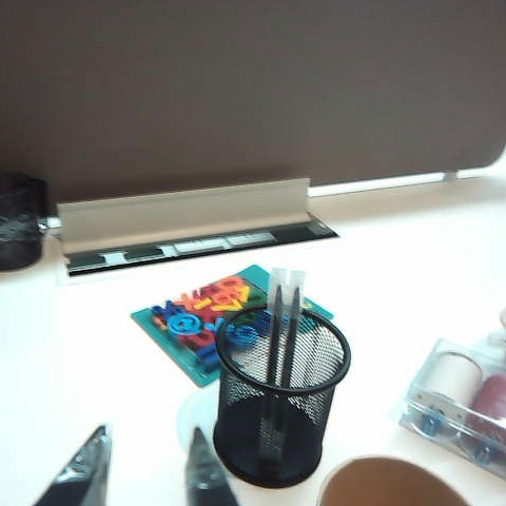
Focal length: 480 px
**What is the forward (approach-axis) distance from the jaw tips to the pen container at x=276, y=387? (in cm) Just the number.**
15

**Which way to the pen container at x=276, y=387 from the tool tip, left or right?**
right

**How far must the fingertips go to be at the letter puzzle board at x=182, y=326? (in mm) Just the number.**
382

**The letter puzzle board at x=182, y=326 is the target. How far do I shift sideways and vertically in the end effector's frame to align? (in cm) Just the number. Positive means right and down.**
[-1, 21]

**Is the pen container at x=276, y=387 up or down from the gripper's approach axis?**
down

